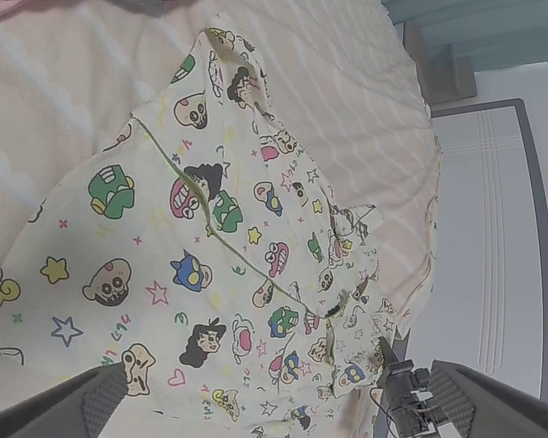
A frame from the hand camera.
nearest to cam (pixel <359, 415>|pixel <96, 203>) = Pixel <96, 203>
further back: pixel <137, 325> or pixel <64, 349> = Pixel <137, 325>
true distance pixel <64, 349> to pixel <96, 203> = 0.125 metres
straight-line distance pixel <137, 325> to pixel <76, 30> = 0.278 metres
